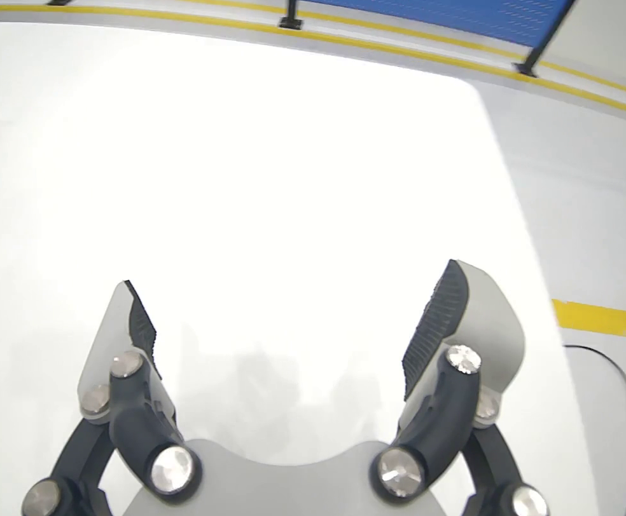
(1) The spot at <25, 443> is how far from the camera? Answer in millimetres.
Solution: 156 mm
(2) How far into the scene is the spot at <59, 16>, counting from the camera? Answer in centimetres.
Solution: 166.0 cm
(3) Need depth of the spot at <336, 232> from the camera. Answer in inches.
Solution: 10.2 in
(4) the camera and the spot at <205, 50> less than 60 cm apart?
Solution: yes
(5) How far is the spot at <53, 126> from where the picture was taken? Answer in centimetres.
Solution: 28.7 cm
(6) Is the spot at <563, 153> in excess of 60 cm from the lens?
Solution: yes
